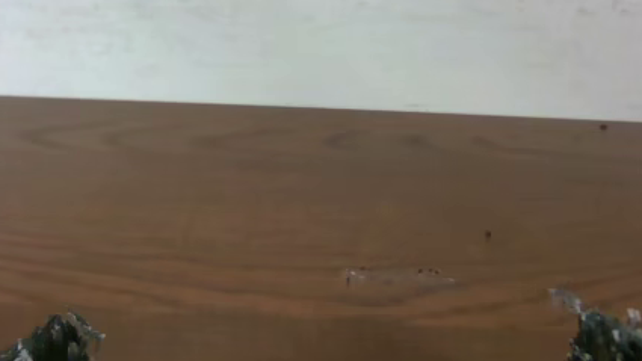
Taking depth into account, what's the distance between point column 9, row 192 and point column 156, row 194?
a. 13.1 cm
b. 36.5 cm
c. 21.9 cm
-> a
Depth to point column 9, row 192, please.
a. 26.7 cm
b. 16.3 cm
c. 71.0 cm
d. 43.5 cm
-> d
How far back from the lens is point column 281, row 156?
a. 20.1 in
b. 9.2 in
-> a
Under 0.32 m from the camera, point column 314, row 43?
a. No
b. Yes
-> a
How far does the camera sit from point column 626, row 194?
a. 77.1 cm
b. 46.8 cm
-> b
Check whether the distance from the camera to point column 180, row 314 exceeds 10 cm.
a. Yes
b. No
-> a
